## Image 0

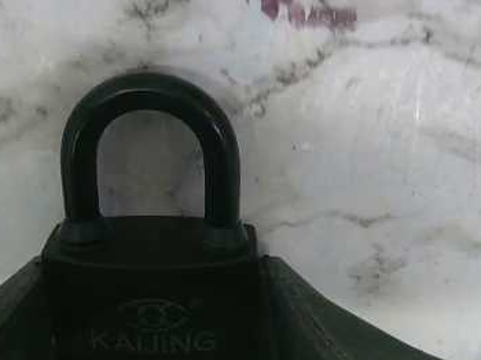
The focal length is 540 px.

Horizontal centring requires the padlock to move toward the right.
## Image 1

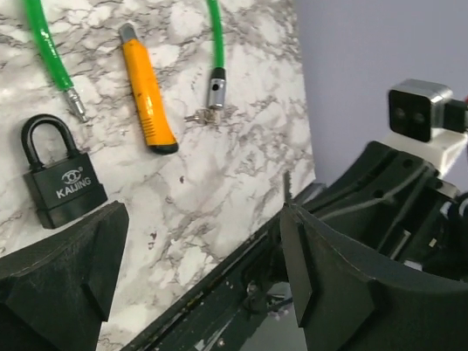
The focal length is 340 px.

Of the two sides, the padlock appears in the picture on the left.
